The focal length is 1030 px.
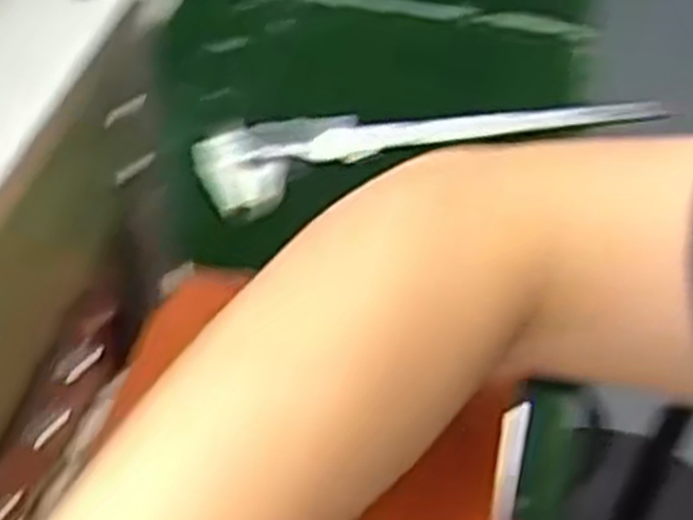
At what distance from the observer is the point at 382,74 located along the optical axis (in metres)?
0.737

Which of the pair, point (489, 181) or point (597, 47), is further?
point (597, 47)

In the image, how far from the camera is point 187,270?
1.328 ft

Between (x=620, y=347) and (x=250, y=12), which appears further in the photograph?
(x=250, y=12)

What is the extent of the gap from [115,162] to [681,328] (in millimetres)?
183

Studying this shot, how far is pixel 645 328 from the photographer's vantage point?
0.945 ft

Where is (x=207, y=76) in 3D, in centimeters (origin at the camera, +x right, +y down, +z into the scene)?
(-9.3, -12.2, 68.1)

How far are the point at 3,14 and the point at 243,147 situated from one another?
31.0 cm

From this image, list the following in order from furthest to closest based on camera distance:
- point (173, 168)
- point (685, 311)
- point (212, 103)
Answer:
point (212, 103)
point (173, 168)
point (685, 311)

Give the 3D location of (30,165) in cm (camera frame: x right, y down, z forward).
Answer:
(-8.2, -2.4, 26.4)

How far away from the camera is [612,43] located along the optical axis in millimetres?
733

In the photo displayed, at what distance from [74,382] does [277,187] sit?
0.282m

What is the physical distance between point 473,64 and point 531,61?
41 millimetres

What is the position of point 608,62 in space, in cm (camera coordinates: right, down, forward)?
(18.9, -14.2, 74.3)

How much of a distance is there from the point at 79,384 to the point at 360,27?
1.521 ft

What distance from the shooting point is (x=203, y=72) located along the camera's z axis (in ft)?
2.236

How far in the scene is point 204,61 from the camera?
685 mm

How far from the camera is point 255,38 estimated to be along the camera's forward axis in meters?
0.713

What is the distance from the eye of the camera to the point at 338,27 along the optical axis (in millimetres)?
739

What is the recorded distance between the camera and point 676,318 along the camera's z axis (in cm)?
28.6

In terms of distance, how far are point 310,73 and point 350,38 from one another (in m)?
0.039

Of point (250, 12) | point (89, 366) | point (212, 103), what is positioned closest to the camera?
point (89, 366)
